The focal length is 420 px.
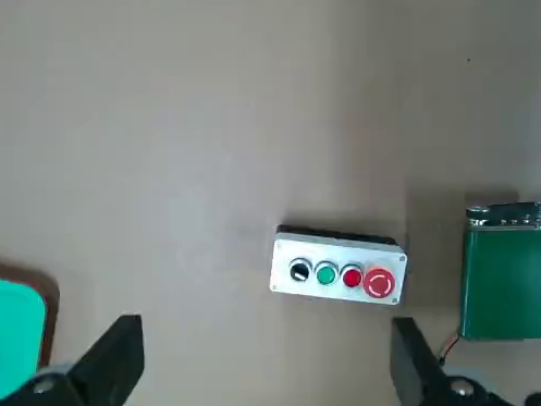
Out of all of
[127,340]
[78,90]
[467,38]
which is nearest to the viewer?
[127,340]

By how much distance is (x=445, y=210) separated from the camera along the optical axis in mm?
584

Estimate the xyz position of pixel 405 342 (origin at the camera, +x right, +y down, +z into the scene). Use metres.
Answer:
(0.039, 0.040, 0.120)

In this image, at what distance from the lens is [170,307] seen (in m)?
0.635

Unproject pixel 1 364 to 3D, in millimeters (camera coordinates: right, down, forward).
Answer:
(-397, 238, 651)

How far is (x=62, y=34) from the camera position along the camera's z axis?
554 mm

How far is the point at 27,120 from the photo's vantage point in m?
0.582

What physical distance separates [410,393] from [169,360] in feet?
1.965

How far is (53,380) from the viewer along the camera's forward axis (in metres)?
0.104

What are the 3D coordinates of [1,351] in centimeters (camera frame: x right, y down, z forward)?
(-39.4, 21.7, 64.6)

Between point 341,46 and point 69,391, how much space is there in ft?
1.723

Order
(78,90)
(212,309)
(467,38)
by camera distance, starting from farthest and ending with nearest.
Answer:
(212,309)
(78,90)
(467,38)

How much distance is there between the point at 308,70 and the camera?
0.550 metres

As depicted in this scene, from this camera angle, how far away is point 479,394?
0.093 m

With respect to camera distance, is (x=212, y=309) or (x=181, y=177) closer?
(x=181, y=177)

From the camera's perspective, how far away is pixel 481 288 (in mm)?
542

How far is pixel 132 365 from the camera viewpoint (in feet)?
0.459

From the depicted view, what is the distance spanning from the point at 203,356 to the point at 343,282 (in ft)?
0.859

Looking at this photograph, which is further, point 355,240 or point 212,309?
point 212,309

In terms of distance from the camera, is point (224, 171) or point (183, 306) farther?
point (183, 306)

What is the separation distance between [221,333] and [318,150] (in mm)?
307

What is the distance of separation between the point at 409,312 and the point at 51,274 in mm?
527

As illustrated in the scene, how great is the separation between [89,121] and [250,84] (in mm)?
224
